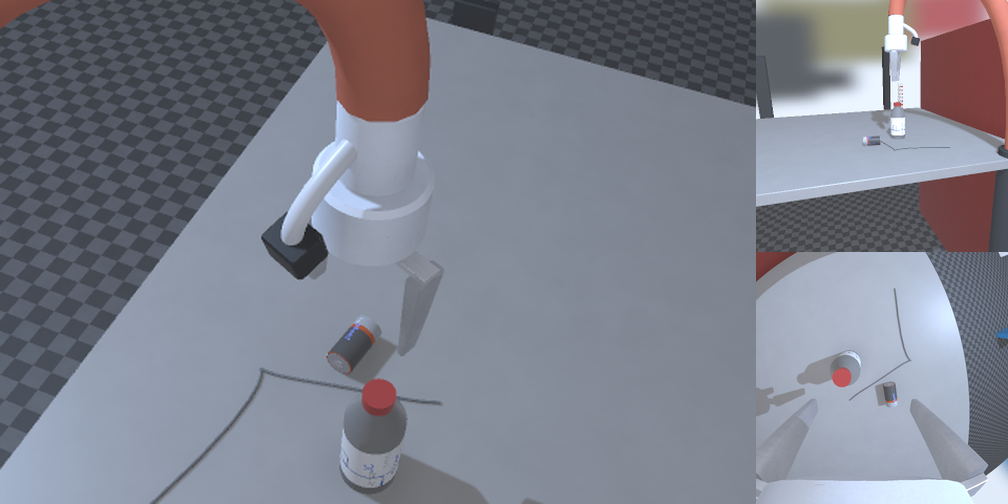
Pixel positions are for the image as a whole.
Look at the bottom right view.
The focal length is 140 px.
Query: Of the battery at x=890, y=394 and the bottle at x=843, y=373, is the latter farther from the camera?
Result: No.
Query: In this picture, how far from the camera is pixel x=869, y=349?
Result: 34.2 centimeters.
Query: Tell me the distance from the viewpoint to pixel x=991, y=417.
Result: 173.8 centimeters.
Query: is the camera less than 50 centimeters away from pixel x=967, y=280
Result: No.
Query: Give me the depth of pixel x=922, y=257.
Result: 28.0 centimeters.
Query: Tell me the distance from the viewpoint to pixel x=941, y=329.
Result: 35.1 centimeters.
